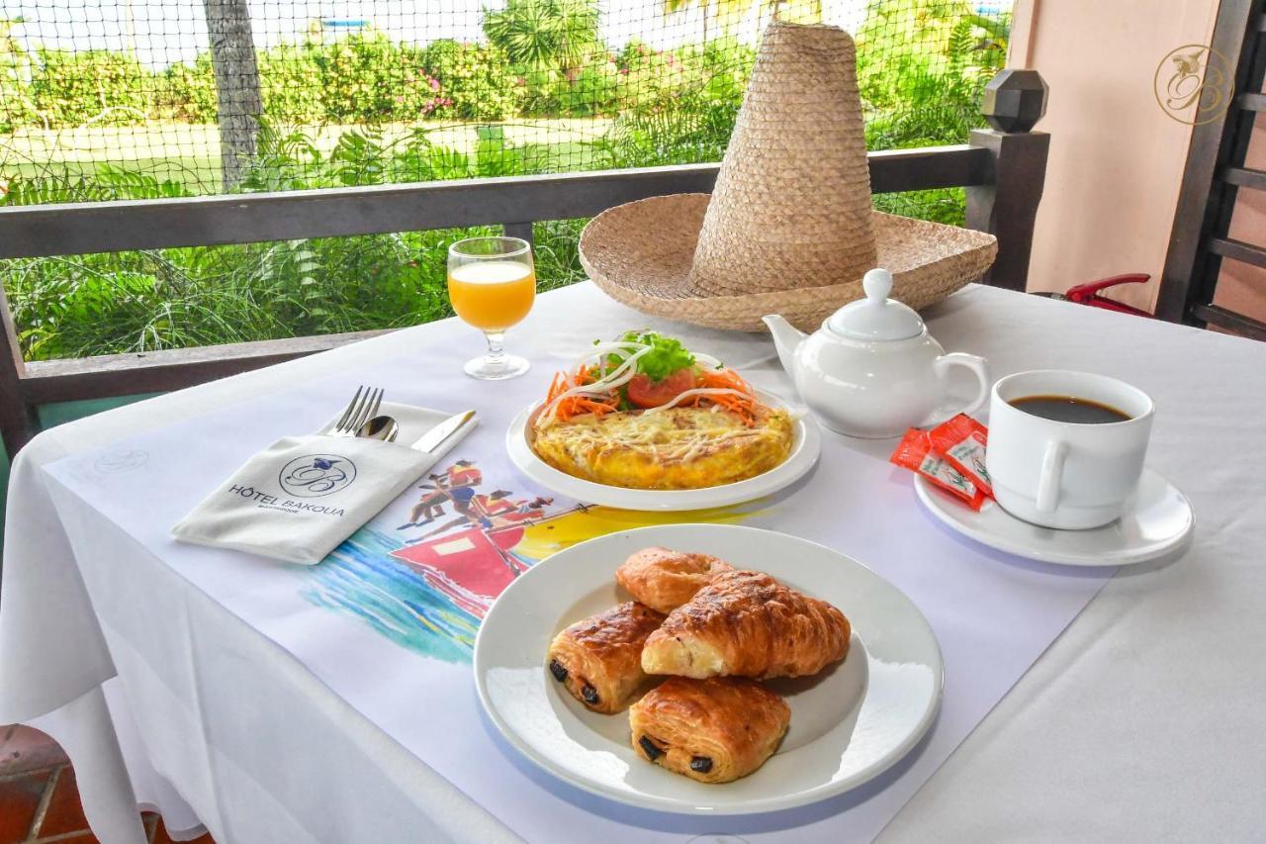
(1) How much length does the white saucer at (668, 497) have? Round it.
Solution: Best guess, 7 inches.
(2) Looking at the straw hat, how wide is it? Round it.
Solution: Just about 14 inches.
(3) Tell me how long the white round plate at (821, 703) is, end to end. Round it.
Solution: About 9 inches.
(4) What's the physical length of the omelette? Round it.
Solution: 7 inches end to end.
